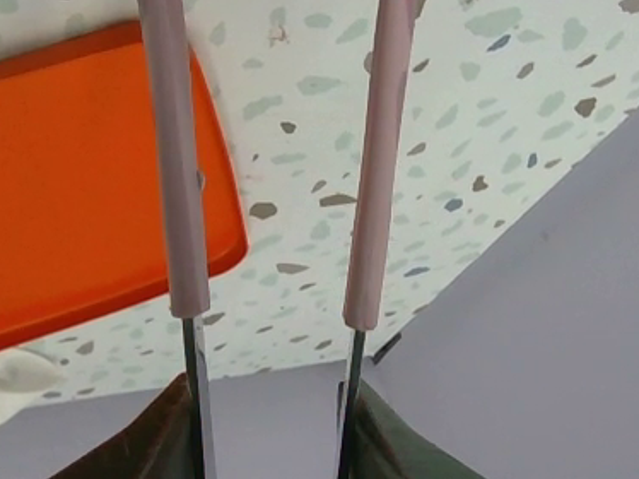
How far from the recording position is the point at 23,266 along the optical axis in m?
0.33

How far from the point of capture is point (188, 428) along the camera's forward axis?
0.10 m

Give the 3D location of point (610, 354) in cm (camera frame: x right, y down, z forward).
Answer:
(19.9, 7.9, 46.6)

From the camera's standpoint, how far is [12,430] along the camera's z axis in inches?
20.99

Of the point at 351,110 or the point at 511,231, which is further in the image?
the point at 511,231

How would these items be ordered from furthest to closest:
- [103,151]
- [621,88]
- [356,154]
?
[621,88] → [356,154] → [103,151]

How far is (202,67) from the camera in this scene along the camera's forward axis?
269 millimetres

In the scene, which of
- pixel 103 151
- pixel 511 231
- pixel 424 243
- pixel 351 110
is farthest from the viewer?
pixel 511 231

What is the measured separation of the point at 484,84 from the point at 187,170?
0.832 feet

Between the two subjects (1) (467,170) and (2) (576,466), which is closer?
(1) (467,170)

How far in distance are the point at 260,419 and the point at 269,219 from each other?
0.31 meters

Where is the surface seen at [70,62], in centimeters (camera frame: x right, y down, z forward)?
(-8.6, -6.1, 23.2)

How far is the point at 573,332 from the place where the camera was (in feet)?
1.62

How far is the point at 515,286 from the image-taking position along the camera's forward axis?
0.54 metres

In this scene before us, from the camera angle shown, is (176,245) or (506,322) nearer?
(176,245)

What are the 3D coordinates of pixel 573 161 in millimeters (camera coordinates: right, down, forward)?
(161, -49, 443)

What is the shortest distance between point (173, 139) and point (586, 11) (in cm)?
26.3

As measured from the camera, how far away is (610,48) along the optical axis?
0.35 meters

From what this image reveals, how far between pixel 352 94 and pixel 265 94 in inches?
1.69

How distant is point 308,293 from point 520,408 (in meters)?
0.20

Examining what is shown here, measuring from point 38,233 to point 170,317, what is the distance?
0.15 meters

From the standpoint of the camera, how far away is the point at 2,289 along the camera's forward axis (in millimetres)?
346

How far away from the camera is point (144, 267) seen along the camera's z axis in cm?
37.6
